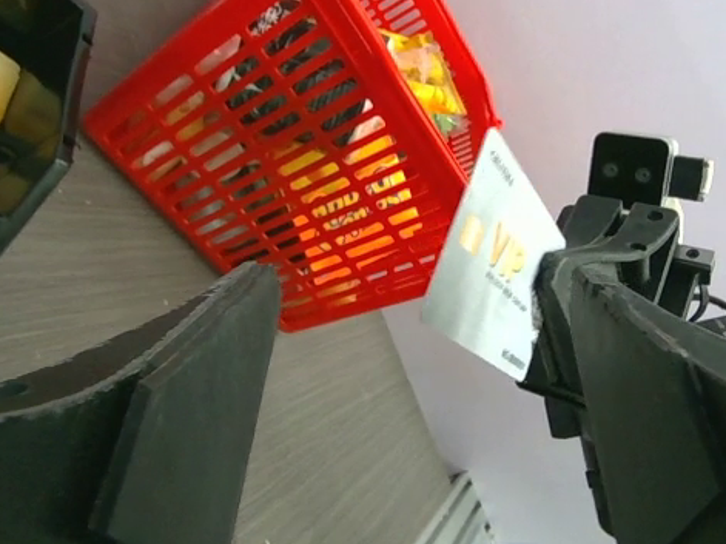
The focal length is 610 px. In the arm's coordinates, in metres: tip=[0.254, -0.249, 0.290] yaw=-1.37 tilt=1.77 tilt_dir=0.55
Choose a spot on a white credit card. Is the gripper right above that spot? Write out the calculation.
White credit card: at (477, 299)
Where the gripper would land: (422, 283)
Offset right in the image ≈ 0.019 m
Offset up in the image ≈ 0.013 m, after correcting for the viewing angle (in raw pixels, the point is below the landing spot)
Image right, in the arm's axes = (cos(yaw), sin(yaw)) = (cos(-1.37), sin(-1.37)) = (0.199, -0.980)
Image up, in the arm's axes = (-sin(yaw), cos(yaw)) = (0.980, 0.199)
Move = offset right · image right + offset up · image up = 0.019 · (0.199, -0.980) + 0.013 · (0.980, 0.199) = (0.017, -0.016) m
Target = tip + move = (0.254, -0.249) + (0.017, -0.016) = (0.271, -0.265) m
Distance to move = √(0.017² + (-0.016)²) = 0.023 m
Lined up (within 0.02 m)? 0.023 ≥ 0.02, so no
